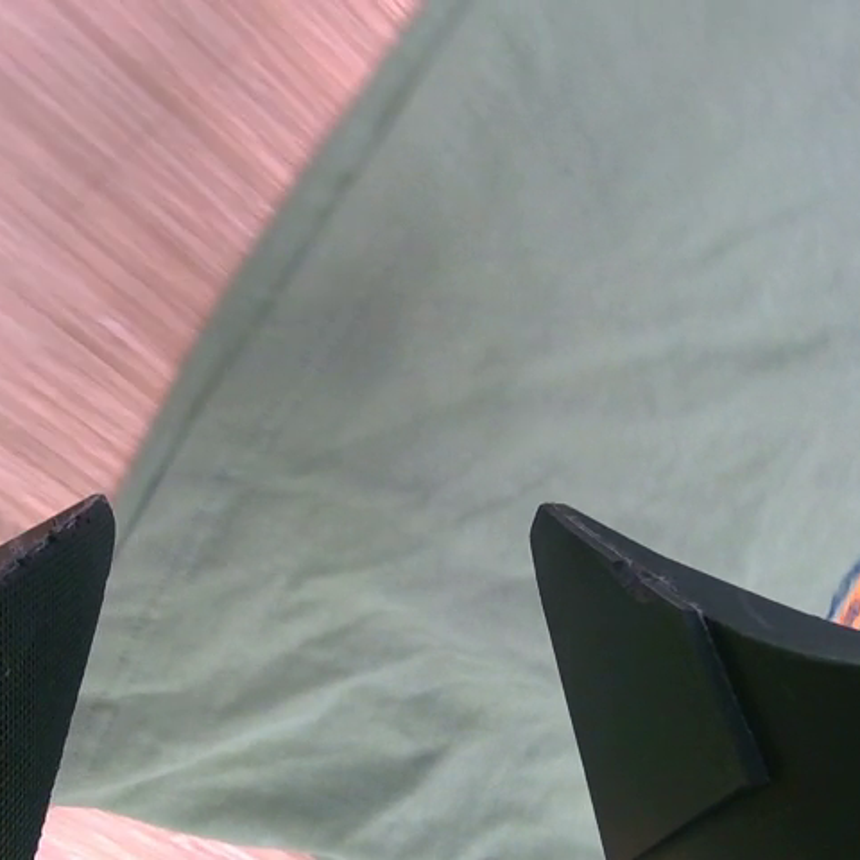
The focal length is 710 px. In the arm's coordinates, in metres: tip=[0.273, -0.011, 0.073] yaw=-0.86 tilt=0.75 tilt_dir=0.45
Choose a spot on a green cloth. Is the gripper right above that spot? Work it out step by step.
Green cloth: at (586, 267)
Going straight down, the gripper lands at: (281, 462)
Error right in the image ≈ 0.096 m
Error up in the image ≈ 0.059 m
Image right, in the arm's axes = (cos(yaw), sin(yaw)) = (cos(-0.86), sin(-0.86)) = (0.652, -0.758)
Image up, in the arm's axes = (-sin(yaw), cos(yaw)) = (0.758, 0.652)
Move = error right × image right + error up × image up = 0.096 × (0.652, -0.758) + 0.059 × (0.758, 0.652) = (0.107, -0.034) m
New position = tip + move = (0.273, -0.011) + (0.107, -0.034) = (0.380, -0.045) m
Distance to move = √(0.107² + (-0.034)²) = 0.112 m
Lined up (within 0.02 m)? 0.112 ≥ 0.02, so no
